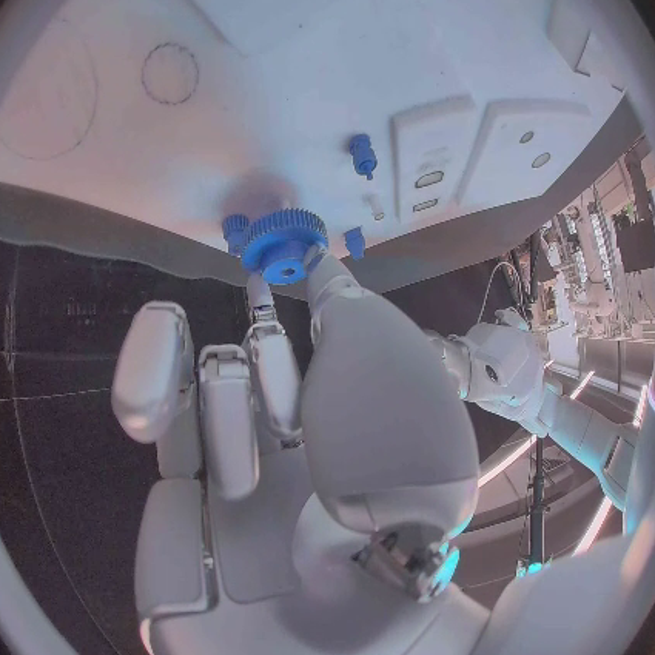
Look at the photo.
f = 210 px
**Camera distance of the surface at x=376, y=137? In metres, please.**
0.104

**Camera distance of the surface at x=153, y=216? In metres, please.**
0.104

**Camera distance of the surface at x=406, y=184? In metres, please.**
0.142

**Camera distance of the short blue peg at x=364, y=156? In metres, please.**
0.102

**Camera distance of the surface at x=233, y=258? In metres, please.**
0.206

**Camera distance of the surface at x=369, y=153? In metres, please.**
0.102

